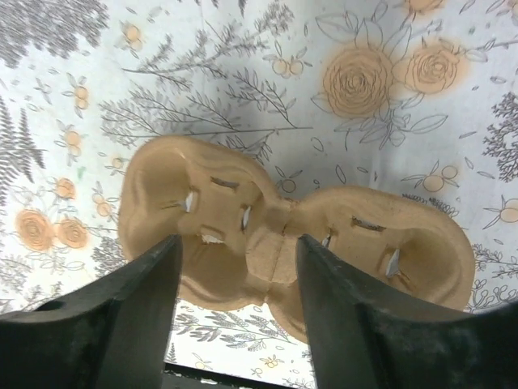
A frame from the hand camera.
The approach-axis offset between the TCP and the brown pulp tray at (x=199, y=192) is 9 cm.
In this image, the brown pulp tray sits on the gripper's left.
